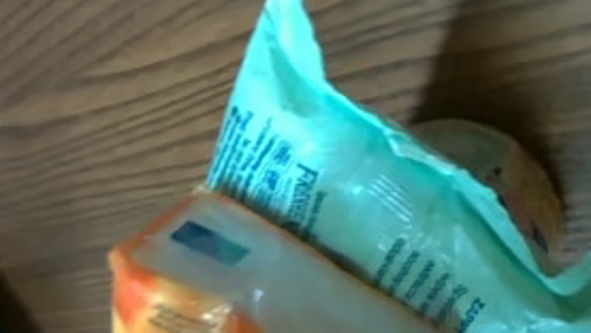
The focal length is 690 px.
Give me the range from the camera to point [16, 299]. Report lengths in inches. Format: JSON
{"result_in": 15.4}
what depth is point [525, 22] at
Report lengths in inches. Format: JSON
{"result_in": 7.5}
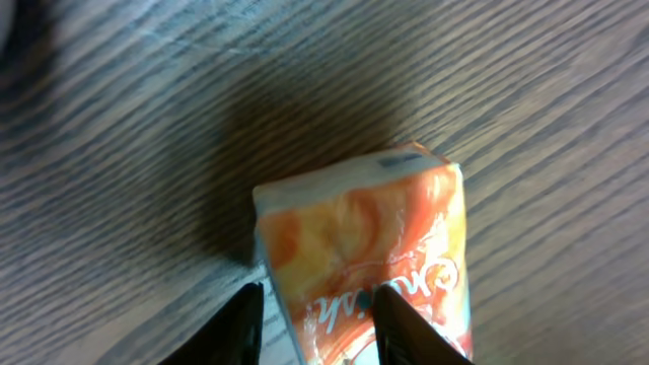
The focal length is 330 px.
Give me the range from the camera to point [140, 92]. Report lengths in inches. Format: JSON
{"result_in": 3.3}
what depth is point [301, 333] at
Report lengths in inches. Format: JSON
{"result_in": 3.4}
